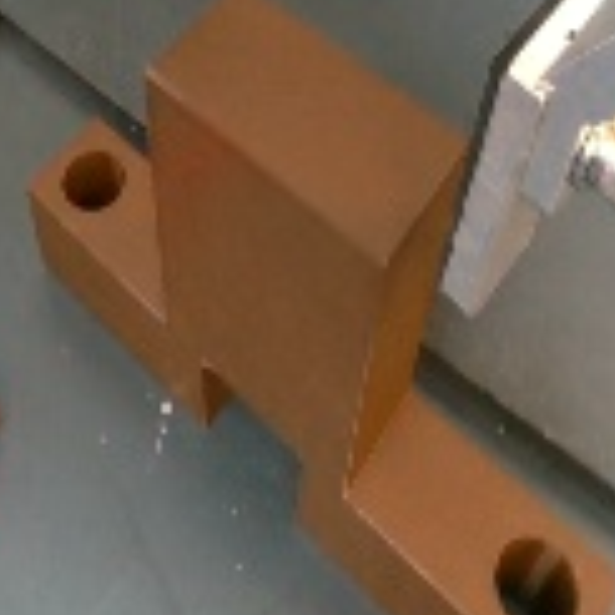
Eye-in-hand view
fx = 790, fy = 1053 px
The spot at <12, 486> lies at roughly 9 inches from the camera.
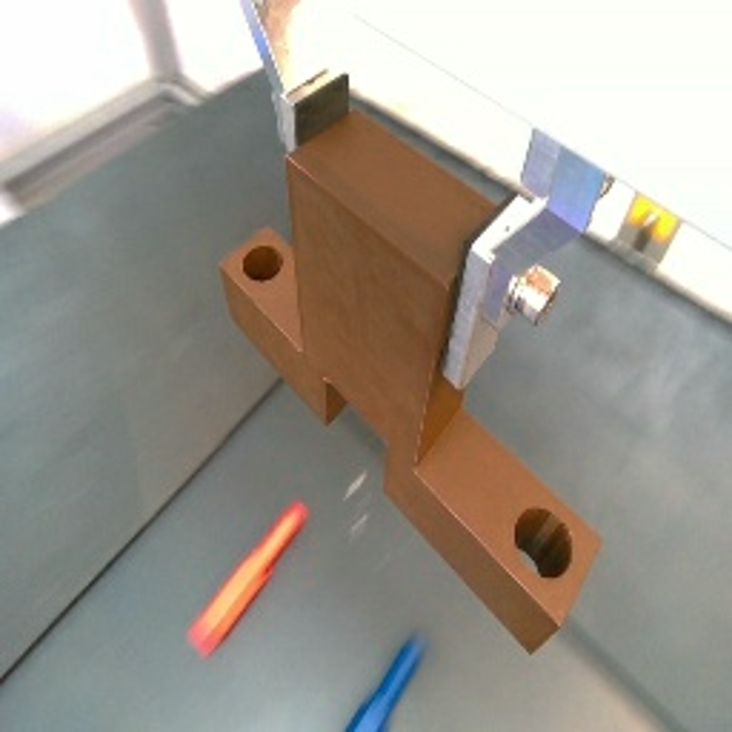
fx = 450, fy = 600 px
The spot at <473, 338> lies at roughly 5 inches from the camera.
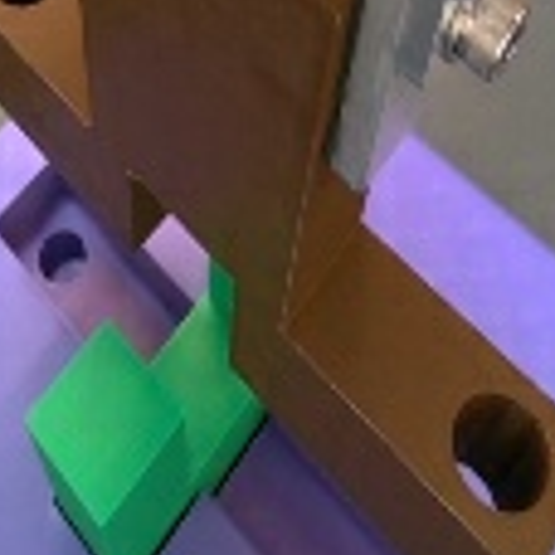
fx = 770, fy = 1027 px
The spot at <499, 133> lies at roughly 15 inches from the camera.
